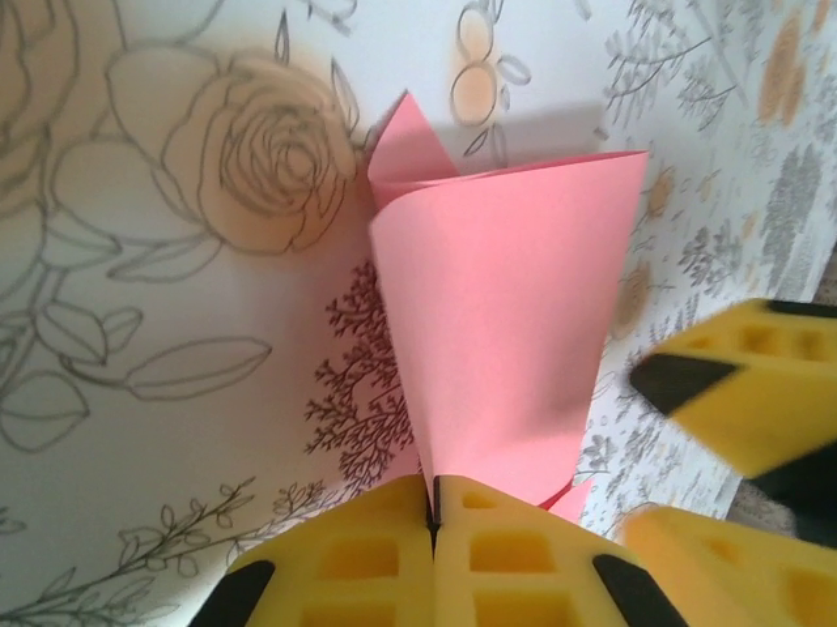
**Distance between end-effector fingertips and the pink paper seen at (501, 261)?
[A] 5 cm [B] 8 cm**
A

